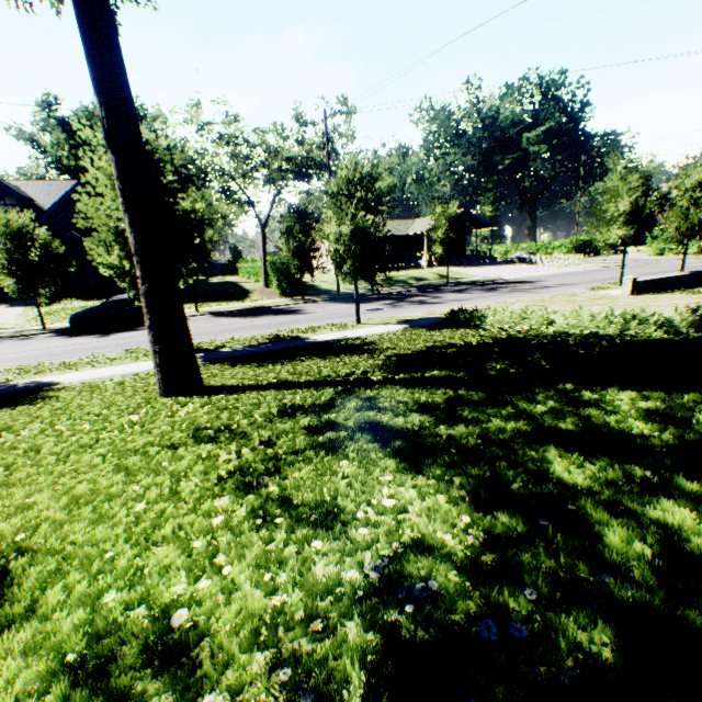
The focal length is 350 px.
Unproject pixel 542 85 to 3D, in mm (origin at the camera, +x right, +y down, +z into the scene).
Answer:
(38854, -53994, 71250)

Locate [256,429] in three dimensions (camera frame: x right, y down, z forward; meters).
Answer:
(-1.19, 0.98, 4.40)

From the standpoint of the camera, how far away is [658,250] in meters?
46.0

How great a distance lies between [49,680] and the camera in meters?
1.56

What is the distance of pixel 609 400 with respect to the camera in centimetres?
380

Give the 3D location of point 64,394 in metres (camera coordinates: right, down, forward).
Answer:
(-6.97, 1.05, 8.52)

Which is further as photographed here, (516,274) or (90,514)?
(516,274)

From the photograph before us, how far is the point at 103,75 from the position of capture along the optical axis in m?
5.46

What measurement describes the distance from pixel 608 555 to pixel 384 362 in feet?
18.6

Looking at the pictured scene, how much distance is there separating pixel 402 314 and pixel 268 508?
49.5 ft

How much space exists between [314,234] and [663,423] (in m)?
13.4

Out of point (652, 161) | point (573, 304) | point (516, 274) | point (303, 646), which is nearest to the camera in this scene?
point (303, 646)

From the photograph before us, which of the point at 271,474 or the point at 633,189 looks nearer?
the point at 271,474

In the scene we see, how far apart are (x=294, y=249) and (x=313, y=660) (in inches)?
921

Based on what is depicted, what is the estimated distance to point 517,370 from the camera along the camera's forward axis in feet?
18.1

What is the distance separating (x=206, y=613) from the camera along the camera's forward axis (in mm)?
1799

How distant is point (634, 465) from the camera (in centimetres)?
266

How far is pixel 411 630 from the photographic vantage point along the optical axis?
1.62 m

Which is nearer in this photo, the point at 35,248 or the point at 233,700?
the point at 233,700

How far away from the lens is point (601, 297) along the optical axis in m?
17.6

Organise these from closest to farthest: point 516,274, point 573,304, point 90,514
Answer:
point 90,514
point 573,304
point 516,274

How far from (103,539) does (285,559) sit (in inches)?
55.1

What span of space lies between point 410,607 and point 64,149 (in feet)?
278
